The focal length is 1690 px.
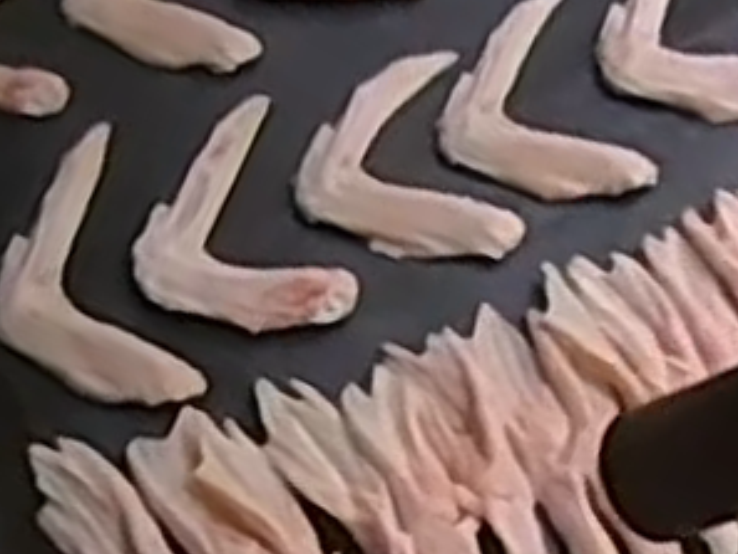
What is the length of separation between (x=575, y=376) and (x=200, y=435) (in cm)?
17.0

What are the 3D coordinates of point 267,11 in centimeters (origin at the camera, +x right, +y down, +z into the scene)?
(-5.4, -14.0, 90.2)

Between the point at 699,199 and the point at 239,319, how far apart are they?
0.23m

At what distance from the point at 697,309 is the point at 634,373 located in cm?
5.0

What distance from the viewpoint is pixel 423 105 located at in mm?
870

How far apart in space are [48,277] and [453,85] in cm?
23.4

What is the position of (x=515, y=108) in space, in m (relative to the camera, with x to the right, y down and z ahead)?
(0.074, -0.085, 0.862)

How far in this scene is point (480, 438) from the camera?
74.2 cm

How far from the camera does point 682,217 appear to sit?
821mm

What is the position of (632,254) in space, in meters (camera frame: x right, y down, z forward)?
(0.125, -0.010, 0.810)

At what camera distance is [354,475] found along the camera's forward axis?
72.3cm

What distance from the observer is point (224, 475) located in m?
0.72

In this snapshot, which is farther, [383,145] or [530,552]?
[383,145]

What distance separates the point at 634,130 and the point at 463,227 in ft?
0.34

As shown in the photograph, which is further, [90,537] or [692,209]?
[692,209]

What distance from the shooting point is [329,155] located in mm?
840

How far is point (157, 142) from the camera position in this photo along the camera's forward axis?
2.766ft

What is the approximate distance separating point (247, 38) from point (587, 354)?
0.26m

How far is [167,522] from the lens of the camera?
2.329 feet

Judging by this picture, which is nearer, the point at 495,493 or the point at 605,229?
the point at 495,493

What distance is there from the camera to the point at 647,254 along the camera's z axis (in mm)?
808
